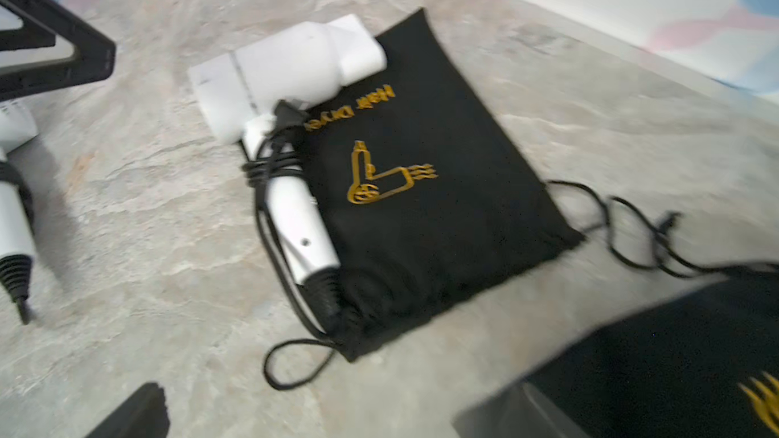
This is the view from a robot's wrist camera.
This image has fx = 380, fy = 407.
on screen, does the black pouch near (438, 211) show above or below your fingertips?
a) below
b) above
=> b
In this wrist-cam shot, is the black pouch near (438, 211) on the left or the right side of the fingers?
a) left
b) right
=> b
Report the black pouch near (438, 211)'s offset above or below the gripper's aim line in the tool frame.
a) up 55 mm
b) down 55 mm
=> b
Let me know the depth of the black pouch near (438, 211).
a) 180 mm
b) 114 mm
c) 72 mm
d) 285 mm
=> d
